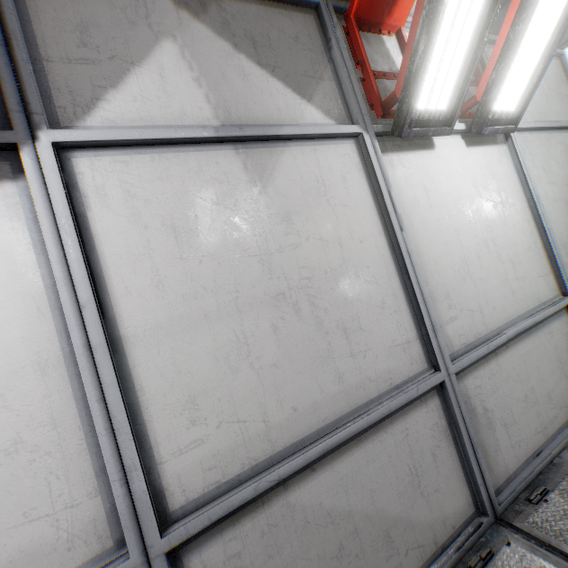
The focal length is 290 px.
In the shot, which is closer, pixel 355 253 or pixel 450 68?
pixel 355 253

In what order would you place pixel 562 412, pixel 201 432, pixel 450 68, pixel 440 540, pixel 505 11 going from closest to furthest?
pixel 201 432, pixel 440 540, pixel 450 68, pixel 562 412, pixel 505 11

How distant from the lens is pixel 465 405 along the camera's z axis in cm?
206

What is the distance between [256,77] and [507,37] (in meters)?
2.03

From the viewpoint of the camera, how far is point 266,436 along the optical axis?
1.52 m

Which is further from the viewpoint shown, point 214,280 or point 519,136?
point 519,136

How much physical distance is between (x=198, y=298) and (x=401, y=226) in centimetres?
152

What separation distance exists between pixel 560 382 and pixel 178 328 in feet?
11.2

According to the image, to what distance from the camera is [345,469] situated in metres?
1.67

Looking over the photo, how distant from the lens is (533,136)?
3.27 m

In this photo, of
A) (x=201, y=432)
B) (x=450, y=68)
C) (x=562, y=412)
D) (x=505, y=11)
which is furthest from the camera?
(x=505, y=11)

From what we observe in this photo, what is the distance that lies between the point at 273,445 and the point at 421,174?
2.29m

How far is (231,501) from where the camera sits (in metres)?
1.35

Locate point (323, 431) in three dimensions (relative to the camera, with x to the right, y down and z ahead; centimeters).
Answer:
(23, 85, 165)

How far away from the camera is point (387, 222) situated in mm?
2111

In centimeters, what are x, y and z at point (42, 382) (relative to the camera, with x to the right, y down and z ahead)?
(-100, 41, 119)

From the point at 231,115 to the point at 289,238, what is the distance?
831mm

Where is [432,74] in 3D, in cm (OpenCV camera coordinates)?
(103, -145, 200)

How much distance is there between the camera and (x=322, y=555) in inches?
60.3

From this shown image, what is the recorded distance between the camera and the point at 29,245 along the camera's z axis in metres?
1.25

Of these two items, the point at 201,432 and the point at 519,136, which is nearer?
the point at 201,432

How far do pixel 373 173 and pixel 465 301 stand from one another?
1.27 metres

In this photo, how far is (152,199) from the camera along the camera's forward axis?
4.89 feet
